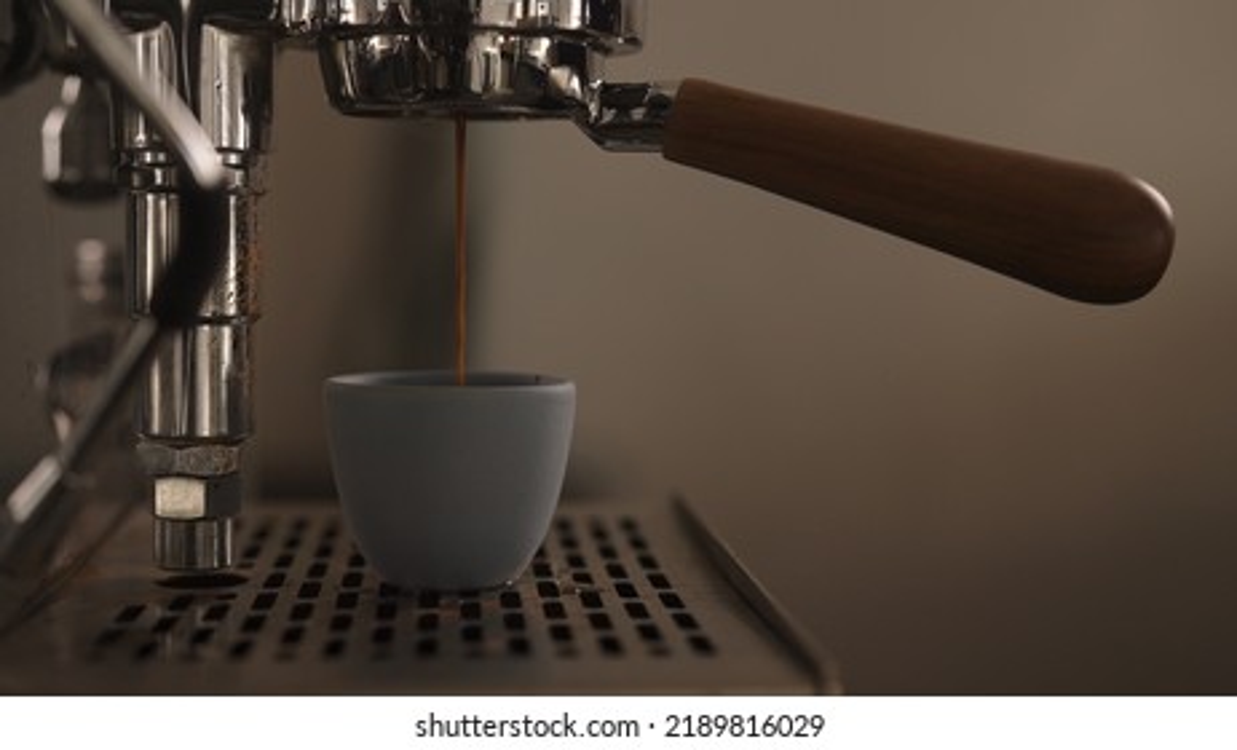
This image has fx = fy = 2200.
> distance from camera to the metal nut near (x=188, y=459)?
553 mm
> From where this photo was taken, how far away is the cup rim near (x=448, y=381)?
579 mm
> is the wood grain handle near (x=938, y=188) behind the coffee stream near (x=461, y=250) depth-wise
Nope
> Say how far the coffee stream near (x=461, y=250) is from the metal nut near (x=188, y=459).
91 mm
> Camera-to-spot at pixel (x=860, y=253) range?
668 mm
